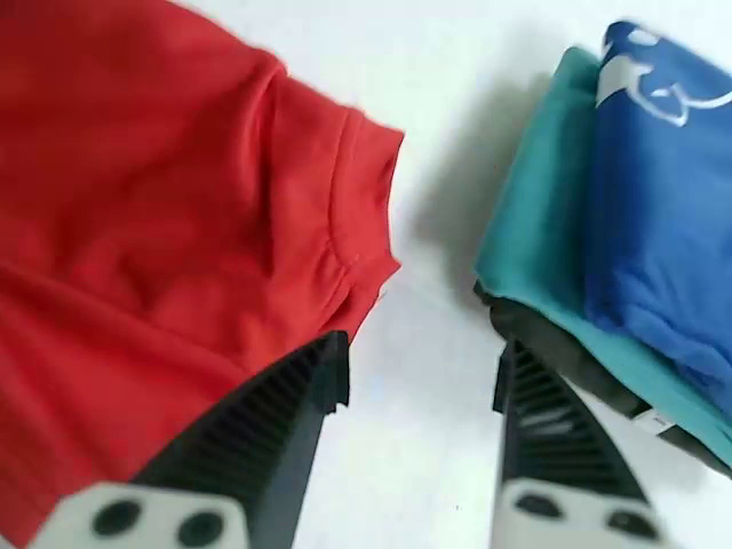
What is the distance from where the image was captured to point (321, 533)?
0.677 feet

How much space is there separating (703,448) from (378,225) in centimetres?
17.3

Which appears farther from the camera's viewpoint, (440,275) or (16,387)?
(440,275)

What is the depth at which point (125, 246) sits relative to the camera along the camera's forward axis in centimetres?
20.1

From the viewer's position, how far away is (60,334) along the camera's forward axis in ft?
0.62

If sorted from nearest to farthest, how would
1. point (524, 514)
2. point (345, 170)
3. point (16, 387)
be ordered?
1. point (524, 514)
2. point (16, 387)
3. point (345, 170)

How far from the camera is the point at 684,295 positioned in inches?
6.42

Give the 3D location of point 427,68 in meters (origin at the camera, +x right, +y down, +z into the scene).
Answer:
(0.024, -0.101, 0.253)

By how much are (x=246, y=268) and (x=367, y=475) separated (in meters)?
0.10

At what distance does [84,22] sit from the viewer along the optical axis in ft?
0.69

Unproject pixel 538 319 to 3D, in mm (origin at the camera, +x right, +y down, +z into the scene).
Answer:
(62, 17, 198)

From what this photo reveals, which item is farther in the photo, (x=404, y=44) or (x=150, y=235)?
(x=404, y=44)

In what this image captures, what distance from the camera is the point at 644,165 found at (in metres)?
0.18

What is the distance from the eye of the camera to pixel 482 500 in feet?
0.74

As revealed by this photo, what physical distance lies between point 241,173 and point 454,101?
0.369 ft

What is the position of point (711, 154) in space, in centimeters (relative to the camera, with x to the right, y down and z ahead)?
(13.1, -4.7, 20.2)

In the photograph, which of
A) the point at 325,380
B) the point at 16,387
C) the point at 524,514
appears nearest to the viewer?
the point at 524,514

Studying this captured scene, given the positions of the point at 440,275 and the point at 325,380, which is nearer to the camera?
the point at 325,380

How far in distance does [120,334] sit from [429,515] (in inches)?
5.71

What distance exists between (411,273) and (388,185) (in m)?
0.04

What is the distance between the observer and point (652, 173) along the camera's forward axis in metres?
0.18

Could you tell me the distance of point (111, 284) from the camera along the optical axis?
0.20 metres
